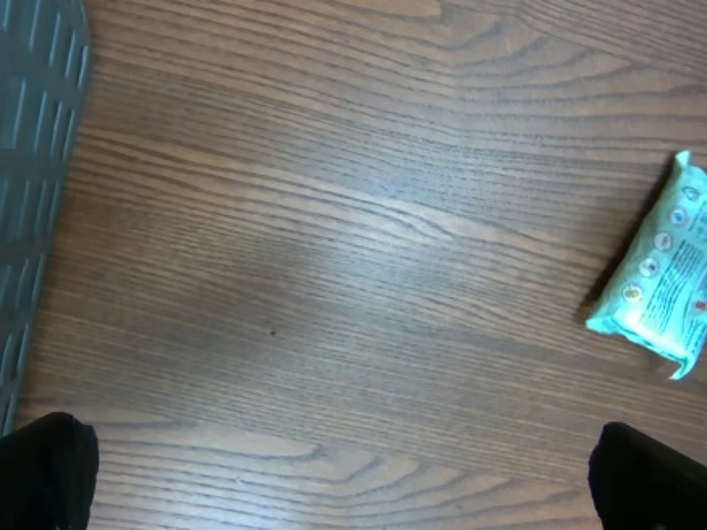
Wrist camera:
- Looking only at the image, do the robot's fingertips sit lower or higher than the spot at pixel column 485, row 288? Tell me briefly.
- The robot's fingertips are lower in the image.
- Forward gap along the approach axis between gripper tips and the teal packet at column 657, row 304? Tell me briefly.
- 0.207 meters from the fingertips.
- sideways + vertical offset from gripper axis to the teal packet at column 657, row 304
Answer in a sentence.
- You'd move 0.196 meters to the right and 0.094 meters down.
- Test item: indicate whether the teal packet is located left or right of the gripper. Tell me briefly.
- Should be right.
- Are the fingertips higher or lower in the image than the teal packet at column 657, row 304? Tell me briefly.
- In the image, the fingertips appear lower than the teal packet at column 657, row 304.
